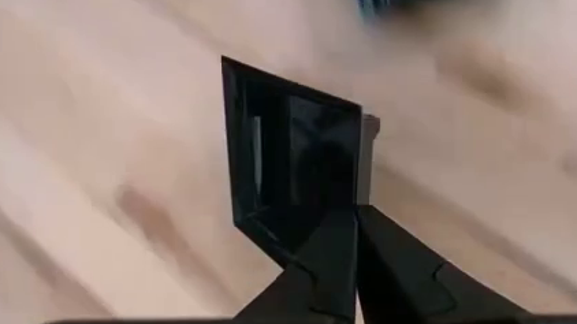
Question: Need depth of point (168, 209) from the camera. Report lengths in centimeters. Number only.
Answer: 19.0

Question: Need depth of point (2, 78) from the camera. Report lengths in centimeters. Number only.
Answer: 21.3

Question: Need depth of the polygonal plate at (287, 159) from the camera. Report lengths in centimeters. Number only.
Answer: 13.8

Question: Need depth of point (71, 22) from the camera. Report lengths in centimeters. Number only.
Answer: 19.3

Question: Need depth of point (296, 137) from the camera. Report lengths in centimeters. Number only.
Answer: 13.2

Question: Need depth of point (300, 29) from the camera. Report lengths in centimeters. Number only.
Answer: 15.7

